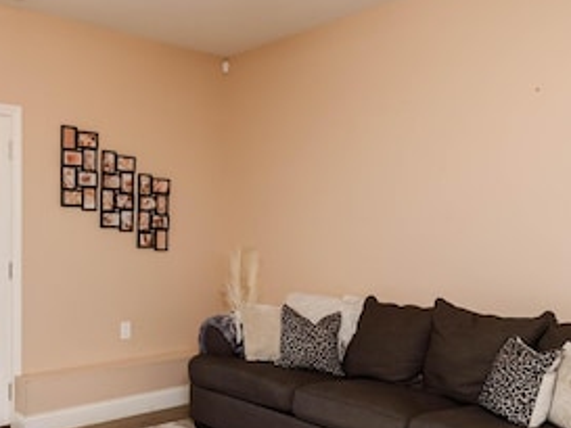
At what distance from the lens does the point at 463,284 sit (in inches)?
153

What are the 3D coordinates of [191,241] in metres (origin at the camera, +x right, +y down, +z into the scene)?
(-0.78, 0.22, 5.00)

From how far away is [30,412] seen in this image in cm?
373

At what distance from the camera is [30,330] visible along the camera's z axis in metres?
3.92

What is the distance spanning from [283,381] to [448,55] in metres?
2.14

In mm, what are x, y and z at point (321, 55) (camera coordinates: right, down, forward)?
(215, -1128, 4591)

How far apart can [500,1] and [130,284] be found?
2977 mm

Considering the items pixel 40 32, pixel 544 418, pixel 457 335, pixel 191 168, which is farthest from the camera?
pixel 191 168

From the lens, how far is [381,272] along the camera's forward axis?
4247 millimetres

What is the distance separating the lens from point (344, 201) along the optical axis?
445cm

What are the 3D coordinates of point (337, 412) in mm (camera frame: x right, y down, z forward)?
(237, 996, 3205)

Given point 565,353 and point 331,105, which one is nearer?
point 565,353

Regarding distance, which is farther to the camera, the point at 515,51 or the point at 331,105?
the point at 331,105

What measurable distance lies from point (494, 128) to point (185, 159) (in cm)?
229

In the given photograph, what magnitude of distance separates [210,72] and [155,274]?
1765mm

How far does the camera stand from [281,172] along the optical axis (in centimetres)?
484

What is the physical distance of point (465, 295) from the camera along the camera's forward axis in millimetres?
3864

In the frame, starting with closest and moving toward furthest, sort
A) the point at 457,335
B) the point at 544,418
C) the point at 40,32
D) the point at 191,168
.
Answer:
the point at 544,418 → the point at 457,335 → the point at 40,32 → the point at 191,168

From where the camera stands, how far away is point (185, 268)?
495 centimetres

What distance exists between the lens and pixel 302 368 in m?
3.78

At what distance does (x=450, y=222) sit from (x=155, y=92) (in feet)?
7.69

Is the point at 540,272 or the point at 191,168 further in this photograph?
the point at 191,168

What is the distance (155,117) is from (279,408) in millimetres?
2431
